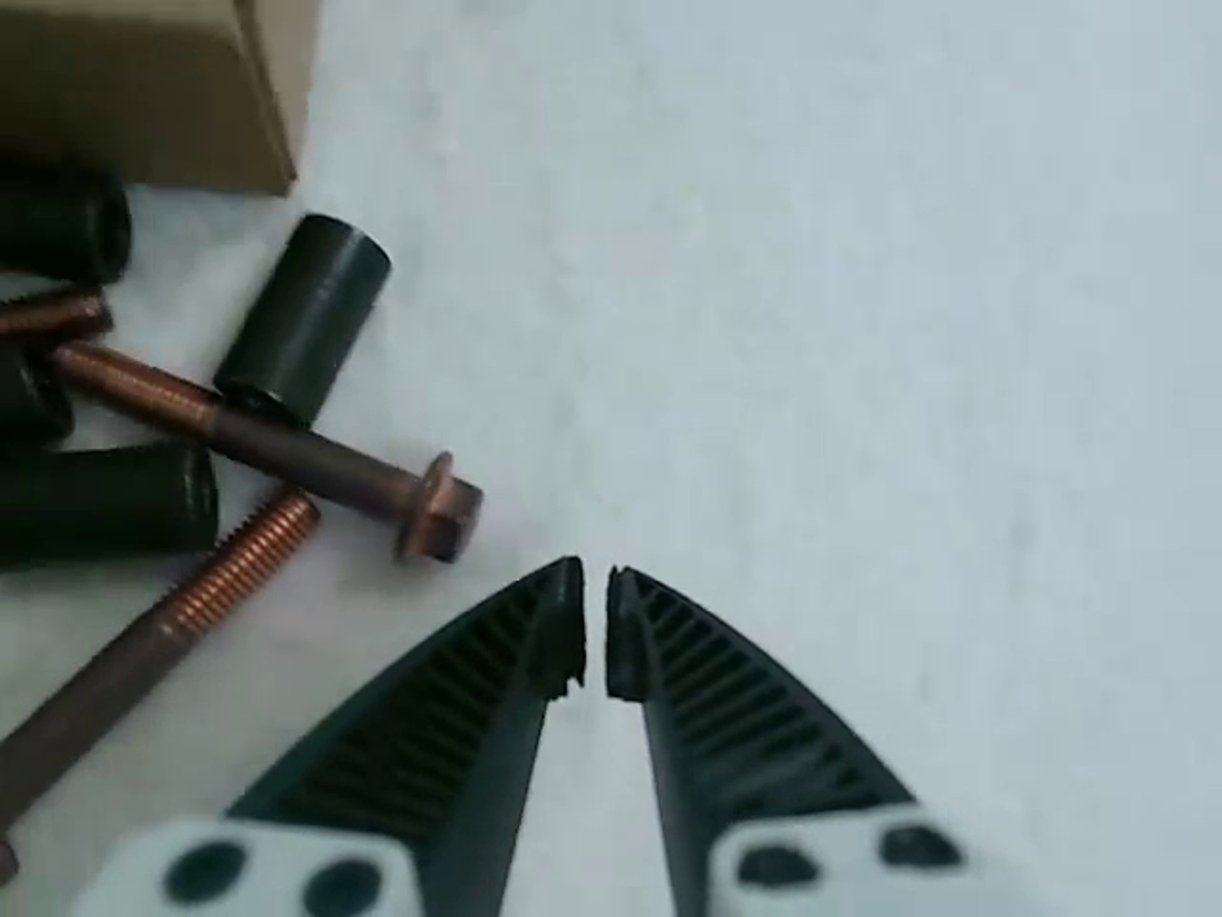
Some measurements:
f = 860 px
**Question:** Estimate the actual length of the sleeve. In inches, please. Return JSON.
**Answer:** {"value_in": 1.3}

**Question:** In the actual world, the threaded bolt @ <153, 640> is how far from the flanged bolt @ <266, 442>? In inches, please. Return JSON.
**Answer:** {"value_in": 1.3}

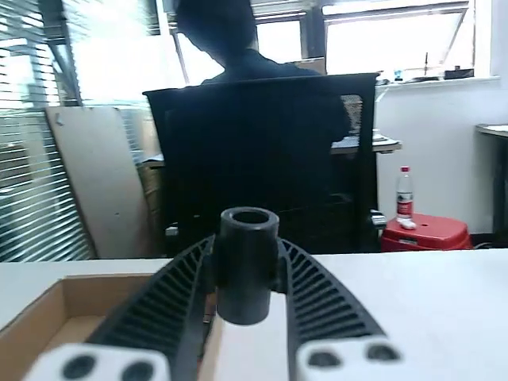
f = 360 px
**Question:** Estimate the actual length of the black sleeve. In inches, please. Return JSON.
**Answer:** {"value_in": 1.6}

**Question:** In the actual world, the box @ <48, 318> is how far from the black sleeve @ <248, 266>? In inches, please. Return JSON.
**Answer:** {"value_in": 10.2}

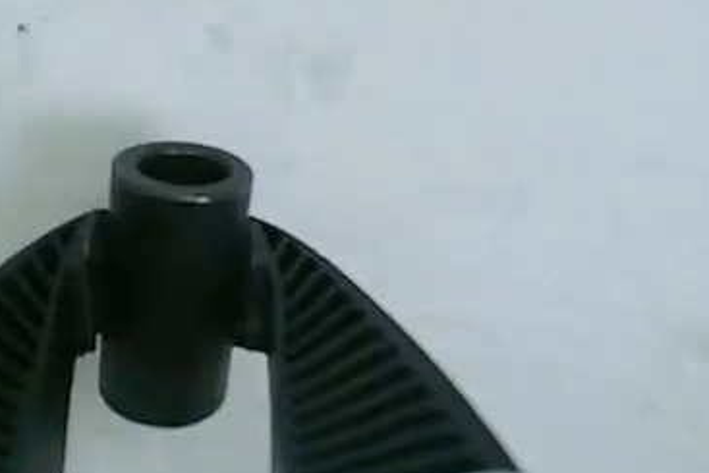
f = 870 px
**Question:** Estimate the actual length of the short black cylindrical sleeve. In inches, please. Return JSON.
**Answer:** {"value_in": 1.7}

